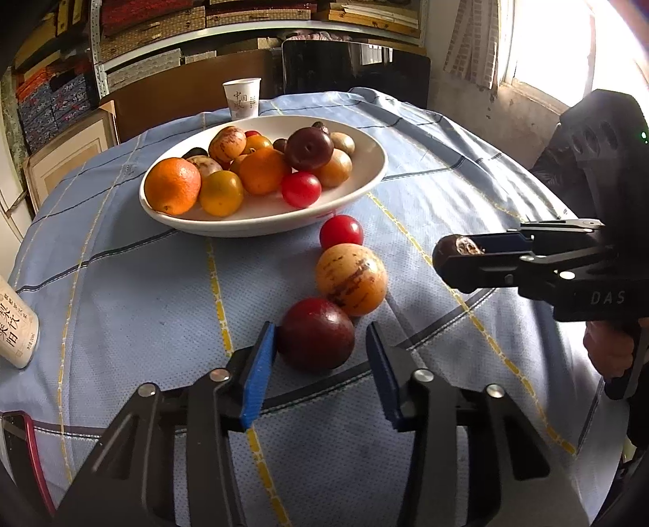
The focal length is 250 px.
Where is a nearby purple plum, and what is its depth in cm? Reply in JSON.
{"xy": [315, 335], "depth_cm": 11.1}
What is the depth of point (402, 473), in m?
0.088
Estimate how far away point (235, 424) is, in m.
0.061
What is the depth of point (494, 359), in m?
0.128
